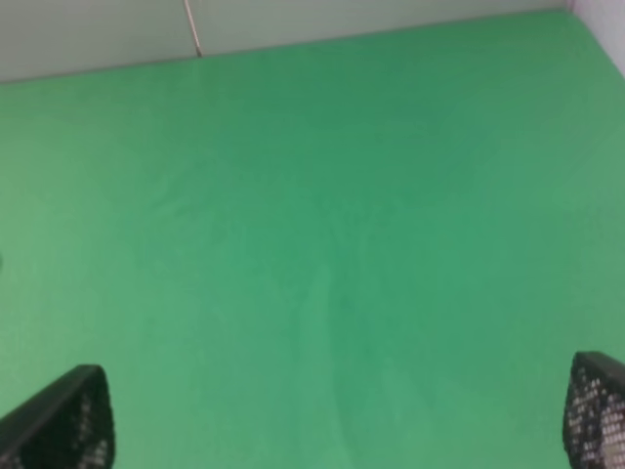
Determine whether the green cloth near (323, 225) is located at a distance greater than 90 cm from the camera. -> No.
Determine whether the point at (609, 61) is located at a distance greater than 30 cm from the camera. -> Yes.
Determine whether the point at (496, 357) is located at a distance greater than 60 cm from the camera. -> No.
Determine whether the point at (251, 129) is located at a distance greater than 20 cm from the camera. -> Yes.
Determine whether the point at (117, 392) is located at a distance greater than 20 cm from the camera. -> Yes.
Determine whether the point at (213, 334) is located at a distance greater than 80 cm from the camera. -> No.
